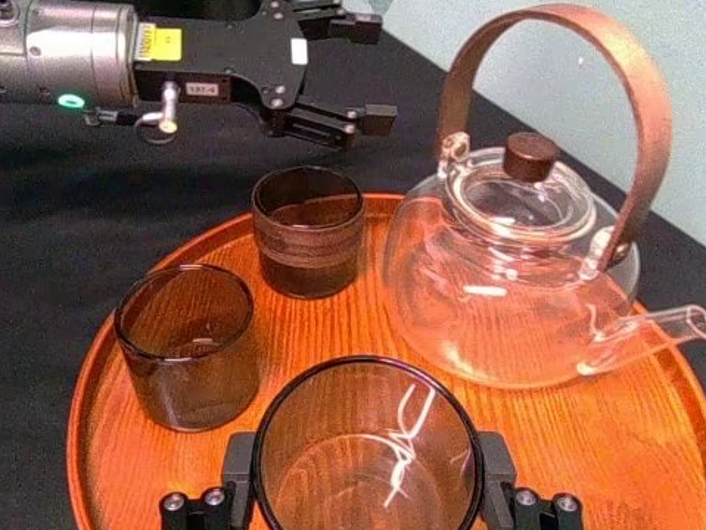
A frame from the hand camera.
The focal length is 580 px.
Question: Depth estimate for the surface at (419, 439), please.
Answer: 196 mm

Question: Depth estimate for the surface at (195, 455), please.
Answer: 285 mm

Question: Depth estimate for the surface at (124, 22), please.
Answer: 321 mm

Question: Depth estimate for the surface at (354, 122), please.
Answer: 336 mm

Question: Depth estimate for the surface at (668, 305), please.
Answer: 386 mm

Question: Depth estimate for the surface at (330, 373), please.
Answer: 187 mm

